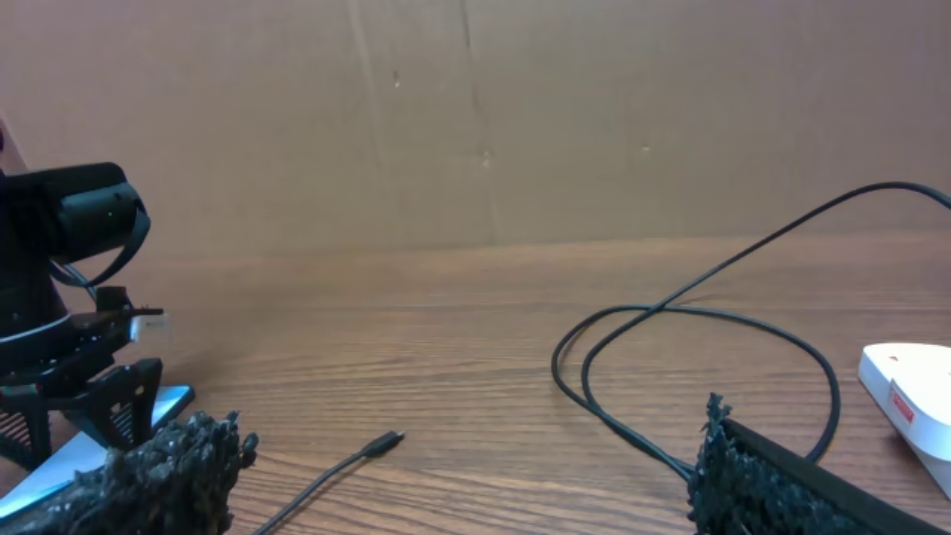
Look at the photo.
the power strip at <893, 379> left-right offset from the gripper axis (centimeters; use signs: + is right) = +24.3
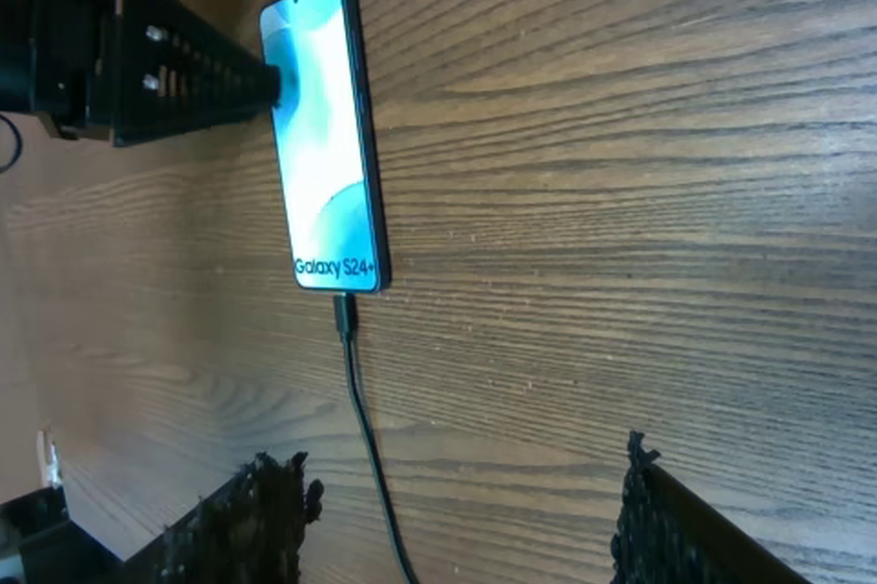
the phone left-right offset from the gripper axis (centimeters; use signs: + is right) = -8.2
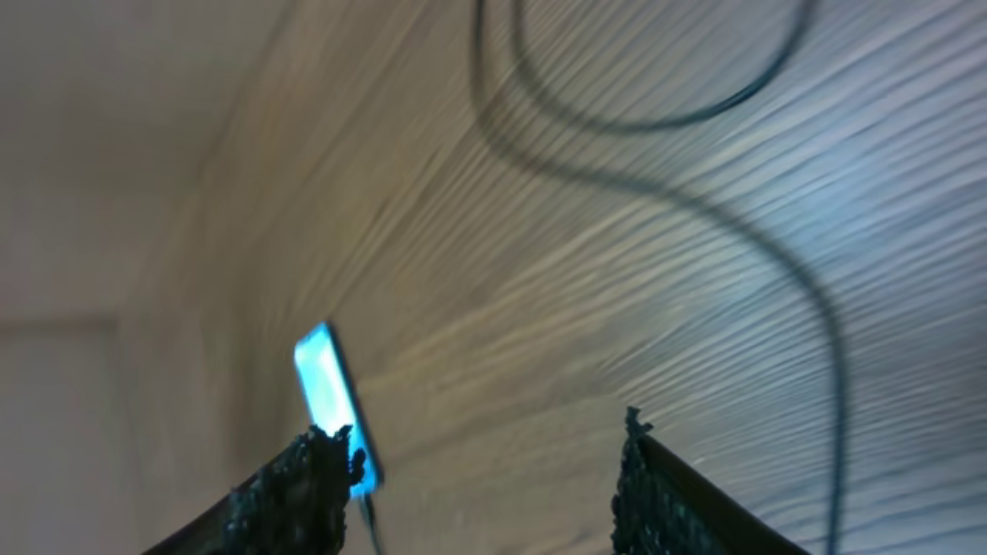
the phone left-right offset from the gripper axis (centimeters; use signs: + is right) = -16.6
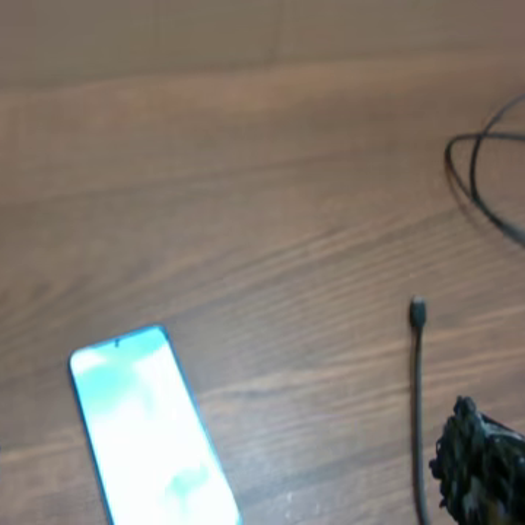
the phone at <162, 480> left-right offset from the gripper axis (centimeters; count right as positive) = -4.0
